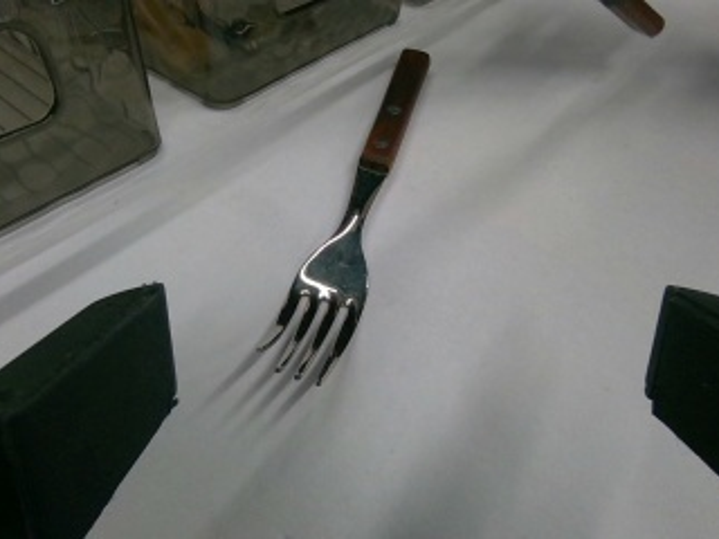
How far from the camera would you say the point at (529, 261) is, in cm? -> 18.4 cm
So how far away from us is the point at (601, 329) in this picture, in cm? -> 16.8 cm
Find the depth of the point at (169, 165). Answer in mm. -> 195 mm
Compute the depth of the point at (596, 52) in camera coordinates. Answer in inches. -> 12.1 in
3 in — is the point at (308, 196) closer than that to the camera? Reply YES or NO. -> NO
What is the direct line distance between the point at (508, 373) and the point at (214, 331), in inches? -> 3.6 in
